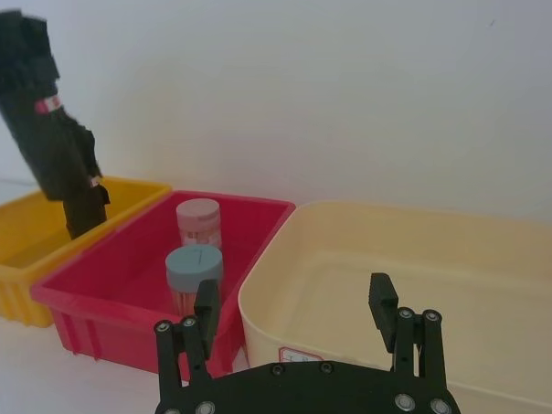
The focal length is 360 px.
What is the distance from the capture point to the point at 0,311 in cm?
36.4

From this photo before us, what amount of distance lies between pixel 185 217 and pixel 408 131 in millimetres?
290

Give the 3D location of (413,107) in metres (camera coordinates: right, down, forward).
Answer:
(0.166, -0.120, 0.430)

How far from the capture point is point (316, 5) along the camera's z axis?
0.41m

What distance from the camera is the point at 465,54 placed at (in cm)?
38.6

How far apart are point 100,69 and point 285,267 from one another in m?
0.42

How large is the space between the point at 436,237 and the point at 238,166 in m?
0.29

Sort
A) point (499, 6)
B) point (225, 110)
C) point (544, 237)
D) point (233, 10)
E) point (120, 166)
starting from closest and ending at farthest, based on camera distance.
point (499, 6) < point (544, 237) < point (233, 10) < point (225, 110) < point (120, 166)

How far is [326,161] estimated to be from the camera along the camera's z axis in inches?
19.60

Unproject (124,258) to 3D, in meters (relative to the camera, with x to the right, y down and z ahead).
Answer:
(-0.169, 0.057, 0.403)

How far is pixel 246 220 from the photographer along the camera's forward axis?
47.7 cm

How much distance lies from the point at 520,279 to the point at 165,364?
1.415 ft

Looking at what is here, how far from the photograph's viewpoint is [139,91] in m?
0.55

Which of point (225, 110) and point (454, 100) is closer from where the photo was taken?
point (454, 100)

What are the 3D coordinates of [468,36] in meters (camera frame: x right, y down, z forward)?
(0.205, -0.182, 0.377)

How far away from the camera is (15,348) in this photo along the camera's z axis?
33.4 centimetres

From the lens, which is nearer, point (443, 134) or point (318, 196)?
point (443, 134)

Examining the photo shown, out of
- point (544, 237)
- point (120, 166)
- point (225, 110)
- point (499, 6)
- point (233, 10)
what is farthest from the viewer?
point (120, 166)

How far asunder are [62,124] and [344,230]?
0.34 meters

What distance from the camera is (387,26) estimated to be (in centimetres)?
40.0

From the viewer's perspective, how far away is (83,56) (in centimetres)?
55.3

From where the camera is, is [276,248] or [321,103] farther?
[321,103]

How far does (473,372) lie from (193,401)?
302 millimetres
